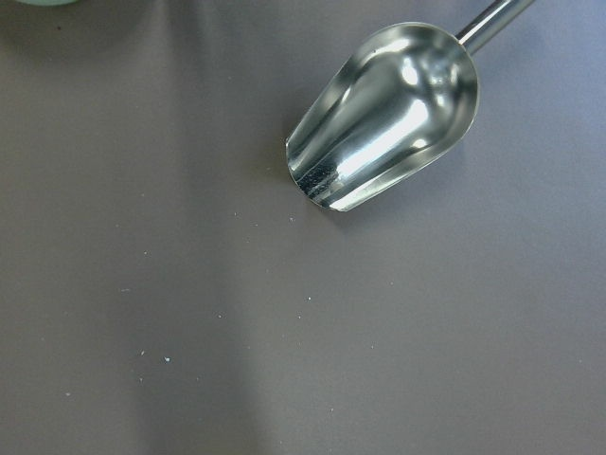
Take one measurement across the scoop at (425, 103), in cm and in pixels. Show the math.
Actual span ≈ 9.5 cm
Edge pixels: (359, 47), (463, 135)
Span in the image = √((463 - 359)² + (135 - 47)²) = 136 px
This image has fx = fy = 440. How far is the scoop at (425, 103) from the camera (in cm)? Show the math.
Depth = focal length · actual span / span in the image = 440 · 9.5 / 136 = 30.7 cm
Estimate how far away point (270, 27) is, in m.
0.346
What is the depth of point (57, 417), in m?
0.331
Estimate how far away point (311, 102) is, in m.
0.345
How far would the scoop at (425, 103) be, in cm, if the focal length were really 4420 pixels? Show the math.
Depth = focal length · actual span / span in the image = 4420 · 9.5 / 136 = 308.8 cm
